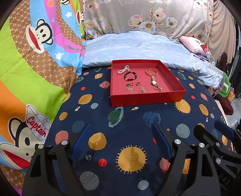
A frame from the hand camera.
the gold watch @ x=153, y=81 range from camera (inches) = 13.8
the navy planet-print sheet @ x=120, y=129 depth (from camera) (inches) = 8.9
range to the pale blue quilt @ x=135, y=46 (inches) = 24.0
the red tray @ x=146, y=99 camera range (inches) = 10.3
the spot at pixel x=109, y=48 depth (inches) = 22.4
camera-nearest of the spot at pixel x=166, y=51 and the spot at pixel x=120, y=154 = spot at pixel x=120, y=154
